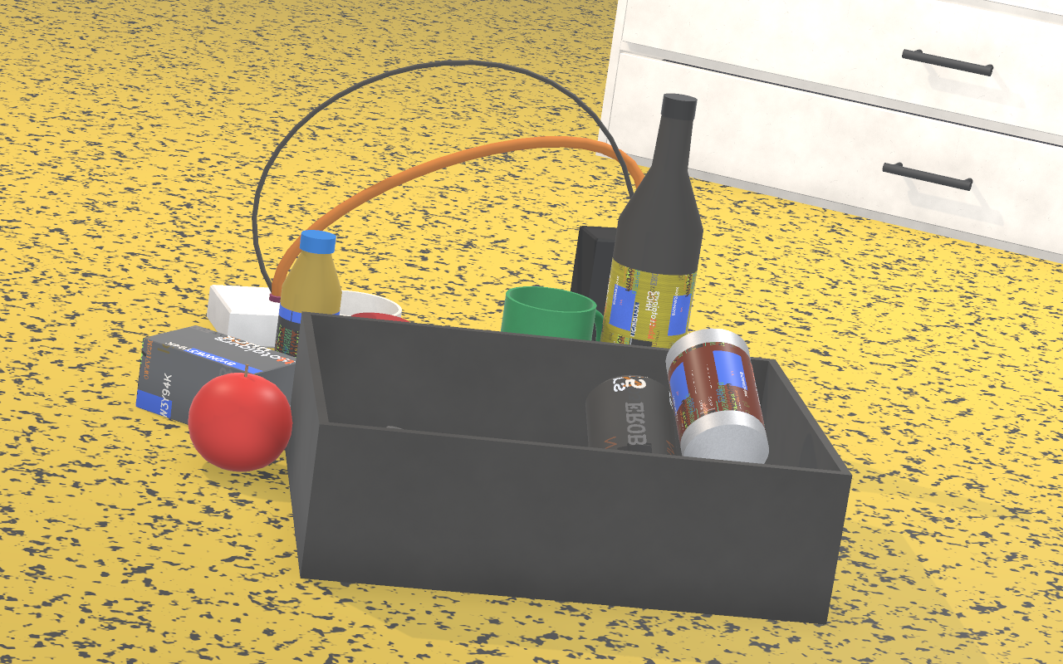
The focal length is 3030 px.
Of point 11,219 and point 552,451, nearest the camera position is point 552,451.
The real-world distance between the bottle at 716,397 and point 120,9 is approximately 2.22 m.
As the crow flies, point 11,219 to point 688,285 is 0.81 m.
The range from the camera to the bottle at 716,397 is 2.32 m.
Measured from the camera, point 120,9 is 4.35 m away.
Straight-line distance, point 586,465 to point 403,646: 0.21 m.
